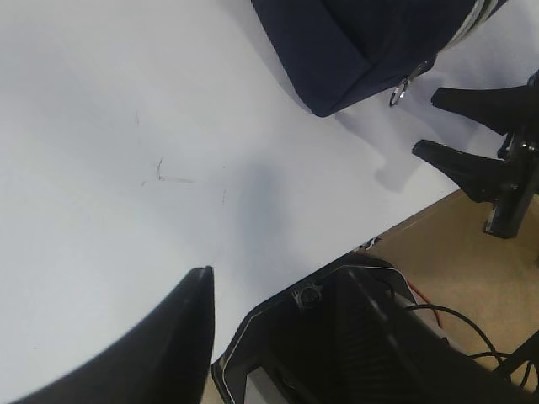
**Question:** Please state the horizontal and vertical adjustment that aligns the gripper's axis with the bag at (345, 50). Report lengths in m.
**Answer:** 0.056 m right, 0.059 m up.

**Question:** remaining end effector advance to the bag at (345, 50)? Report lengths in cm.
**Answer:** 24.6 cm.

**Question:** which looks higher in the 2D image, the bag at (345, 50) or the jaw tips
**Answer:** The bag at (345, 50).

